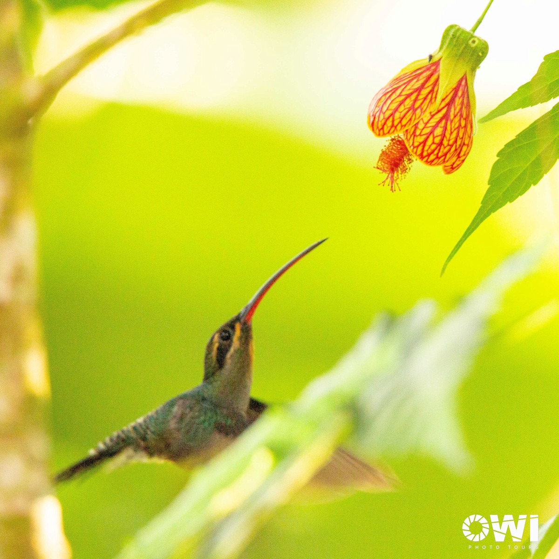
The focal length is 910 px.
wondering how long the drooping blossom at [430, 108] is 45 mm
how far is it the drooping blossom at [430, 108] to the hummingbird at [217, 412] 124 mm
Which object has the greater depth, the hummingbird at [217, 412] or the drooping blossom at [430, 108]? the hummingbird
